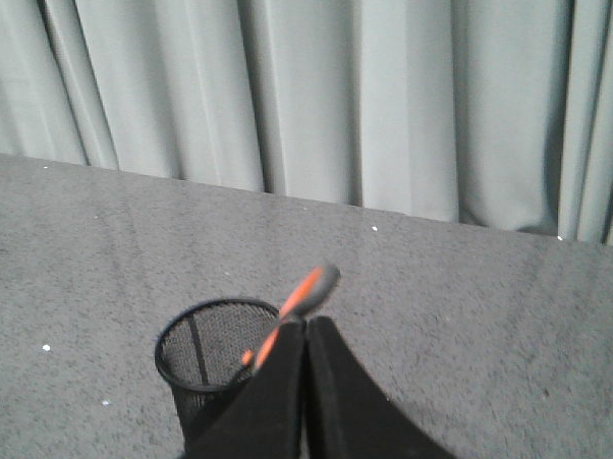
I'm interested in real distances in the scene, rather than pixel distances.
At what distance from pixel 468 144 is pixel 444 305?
0.227m

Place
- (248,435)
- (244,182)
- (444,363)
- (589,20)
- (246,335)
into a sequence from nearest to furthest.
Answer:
(248,435) → (246,335) → (444,363) → (589,20) → (244,182)

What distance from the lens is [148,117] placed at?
2.477 ft

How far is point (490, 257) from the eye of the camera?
1.829 ft

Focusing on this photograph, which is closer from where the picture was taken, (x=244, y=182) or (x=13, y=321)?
(x=13, y=321)

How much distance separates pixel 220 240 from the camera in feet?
2.053

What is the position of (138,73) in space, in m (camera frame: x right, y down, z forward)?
(-0.242, -0.225, 0.724)

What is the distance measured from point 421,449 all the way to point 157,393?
0.398 meters

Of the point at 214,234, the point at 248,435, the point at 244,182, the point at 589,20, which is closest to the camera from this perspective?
the point at 248,435

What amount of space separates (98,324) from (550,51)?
1.781 ft

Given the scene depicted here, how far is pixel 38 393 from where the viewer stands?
430 mm

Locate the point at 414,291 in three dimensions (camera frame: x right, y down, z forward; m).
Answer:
(0.112, 0.064, 0.516)

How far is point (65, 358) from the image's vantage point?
1.524 feet

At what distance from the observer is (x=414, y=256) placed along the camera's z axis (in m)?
0.569

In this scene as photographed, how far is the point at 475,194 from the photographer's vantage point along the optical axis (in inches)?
25.46

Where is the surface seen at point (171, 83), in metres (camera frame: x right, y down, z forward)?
(-0.202, -0.218, 0.747)

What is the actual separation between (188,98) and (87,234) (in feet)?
0.807

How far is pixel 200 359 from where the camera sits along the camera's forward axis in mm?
381

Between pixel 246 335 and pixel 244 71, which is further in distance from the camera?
pixel 244 71

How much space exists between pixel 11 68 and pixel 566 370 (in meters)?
0.905

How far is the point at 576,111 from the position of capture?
0.532 metres

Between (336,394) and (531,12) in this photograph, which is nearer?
(336,394)

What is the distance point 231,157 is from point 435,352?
0.418 m
